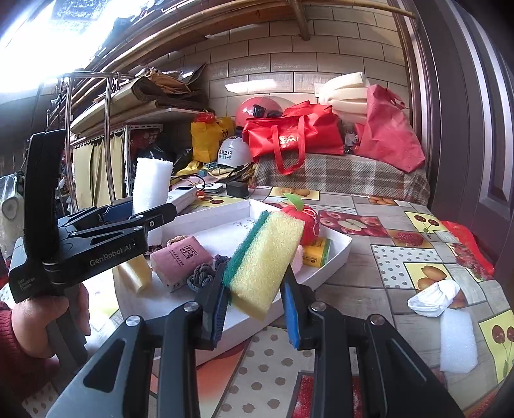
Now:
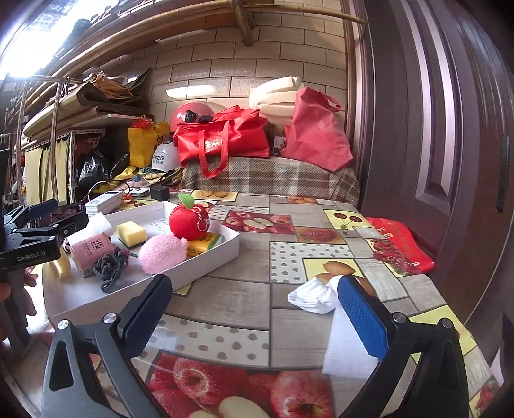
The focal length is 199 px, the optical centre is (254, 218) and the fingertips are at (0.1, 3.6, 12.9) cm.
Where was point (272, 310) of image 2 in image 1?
[393, 315]
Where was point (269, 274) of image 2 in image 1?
[381, 280]
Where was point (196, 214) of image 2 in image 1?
[311, 217]
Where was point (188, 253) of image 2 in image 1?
[303, 261]
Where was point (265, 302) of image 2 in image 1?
[387, 308]
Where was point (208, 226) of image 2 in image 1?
[319, 230]
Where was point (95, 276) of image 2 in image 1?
[186, 290]
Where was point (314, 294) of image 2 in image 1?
[432, 298]
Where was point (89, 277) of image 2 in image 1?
[179, 290]
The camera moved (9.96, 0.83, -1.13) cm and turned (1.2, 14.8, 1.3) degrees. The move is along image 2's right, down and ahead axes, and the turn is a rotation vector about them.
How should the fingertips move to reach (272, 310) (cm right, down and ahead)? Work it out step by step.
Same point in image 1: (393, 315)
Lens distortion: too large to triangulate
Estimated depth ≈ 21.9 cm
Right of the camera ≈ 2.1 cm
Down from the camera ≈ 11.0 cm
From the fingertips = (right, down, depth) - fingertips = (2.1, 11.0, 21.9) - (0.1, 3.6, 12.9) = (2.0, 7.4, 9.0) cm
Is that point where the fingertips would close? no
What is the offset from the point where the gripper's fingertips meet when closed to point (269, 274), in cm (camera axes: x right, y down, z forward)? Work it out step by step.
Same point in image 1: (381, 280)
Lens distortion: too large to triangulate
Estimated depth ≈ 28.7 cm
Right of the camera ≈ 2.2 cm
Down from the camera ≈ 8.4 cm
From the fingertips = (right, down, depth) - fingertips = (2.2, 8.4, 28.7) - (0.1, 3.6, 12.9) = (2.1, 4.8, 15.8) cm
Is that point where the fingertips would close? no
